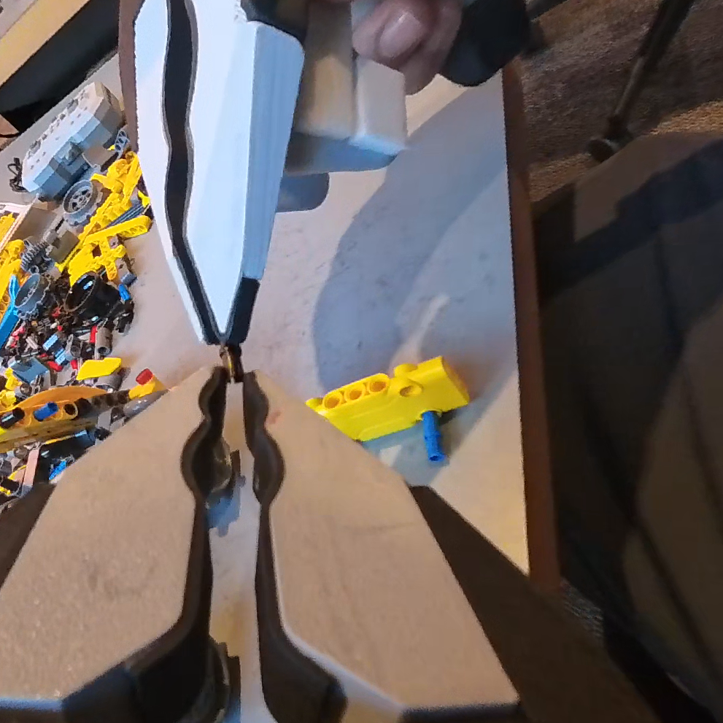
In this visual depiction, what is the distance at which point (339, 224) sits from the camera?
28.0 cm

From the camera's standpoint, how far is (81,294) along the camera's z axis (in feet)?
1.150

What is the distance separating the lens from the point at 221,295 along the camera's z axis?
0.450 ft

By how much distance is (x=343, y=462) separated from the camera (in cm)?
10.0

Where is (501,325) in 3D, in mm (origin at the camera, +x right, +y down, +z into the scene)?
(43, -10, 208)

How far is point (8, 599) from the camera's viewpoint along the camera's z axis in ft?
0.212

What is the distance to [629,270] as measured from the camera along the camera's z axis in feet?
0.980

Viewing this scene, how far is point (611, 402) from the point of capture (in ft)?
0.903

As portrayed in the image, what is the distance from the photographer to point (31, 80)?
0.670 m

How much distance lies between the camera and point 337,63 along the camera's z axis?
0.509 ft

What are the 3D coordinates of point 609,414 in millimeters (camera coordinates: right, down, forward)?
(100, 25, 274)
